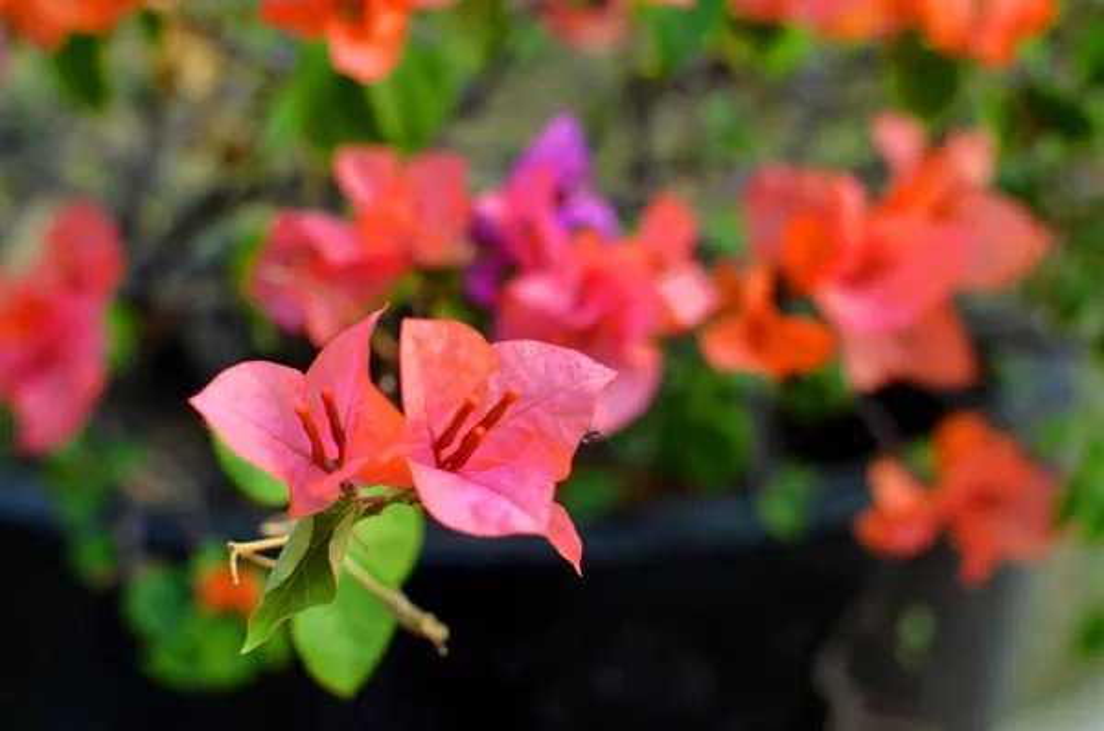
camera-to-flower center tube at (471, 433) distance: 11 inches
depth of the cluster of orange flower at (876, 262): 18 inches
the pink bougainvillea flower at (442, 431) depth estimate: 11 inches
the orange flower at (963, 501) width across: 2 inches
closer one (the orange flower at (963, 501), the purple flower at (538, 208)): the purple flower
